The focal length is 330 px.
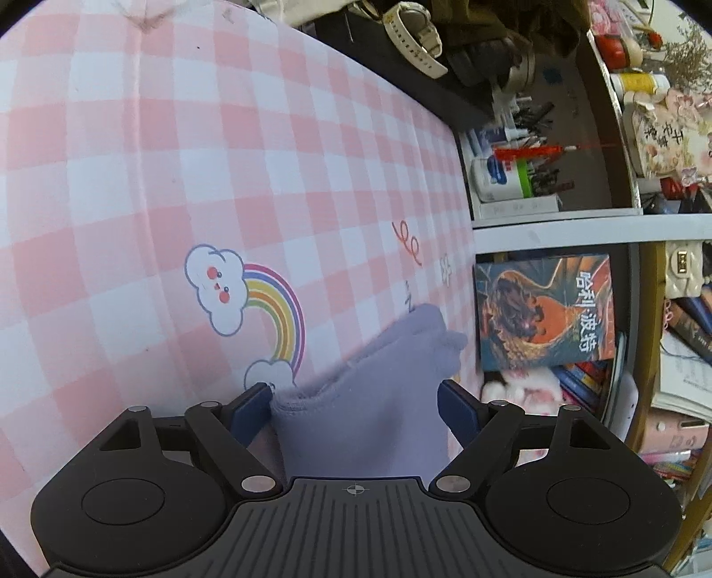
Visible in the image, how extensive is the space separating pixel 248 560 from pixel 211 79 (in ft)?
0.599

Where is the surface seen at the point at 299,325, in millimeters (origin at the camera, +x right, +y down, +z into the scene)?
(-31, 10, 178)

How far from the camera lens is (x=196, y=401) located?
12.4 cm

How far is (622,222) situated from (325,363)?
1.519 ft

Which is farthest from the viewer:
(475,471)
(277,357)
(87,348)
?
(277,357)

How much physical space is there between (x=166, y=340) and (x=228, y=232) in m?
0.056

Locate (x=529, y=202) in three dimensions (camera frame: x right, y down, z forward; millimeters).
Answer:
(294, -178, 493)

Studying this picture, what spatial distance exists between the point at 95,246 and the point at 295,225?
108mm

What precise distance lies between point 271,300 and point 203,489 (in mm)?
114

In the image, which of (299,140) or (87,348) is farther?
(299,140)

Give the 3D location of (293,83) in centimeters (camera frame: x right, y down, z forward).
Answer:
(-4.0, -14.0, 17.2)

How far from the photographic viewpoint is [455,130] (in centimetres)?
45.9

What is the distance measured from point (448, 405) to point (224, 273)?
0.111 metres

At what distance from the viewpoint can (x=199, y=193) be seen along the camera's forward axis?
12.7cm

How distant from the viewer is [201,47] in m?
0.116

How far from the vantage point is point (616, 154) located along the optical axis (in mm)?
428

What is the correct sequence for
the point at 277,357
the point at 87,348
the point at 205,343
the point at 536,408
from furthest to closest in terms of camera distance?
the point at 536,408, the point at 277,357, the point at 205,343, the point at 87,348

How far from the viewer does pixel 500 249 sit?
0.475 meters

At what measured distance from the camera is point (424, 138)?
0.350m

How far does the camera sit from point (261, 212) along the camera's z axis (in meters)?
0.157

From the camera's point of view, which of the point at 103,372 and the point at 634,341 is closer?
the point at 103,372

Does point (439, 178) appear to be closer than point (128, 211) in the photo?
No

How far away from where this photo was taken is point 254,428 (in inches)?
4.69
